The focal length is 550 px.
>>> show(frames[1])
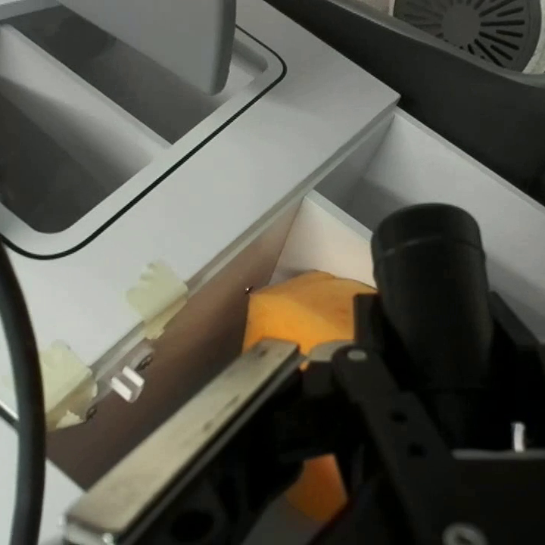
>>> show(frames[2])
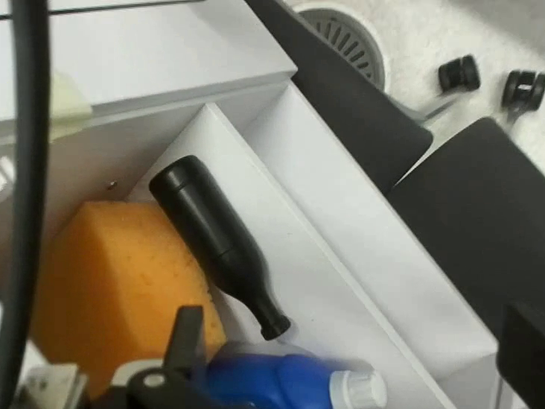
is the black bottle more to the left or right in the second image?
left
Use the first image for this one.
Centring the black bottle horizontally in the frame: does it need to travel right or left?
left
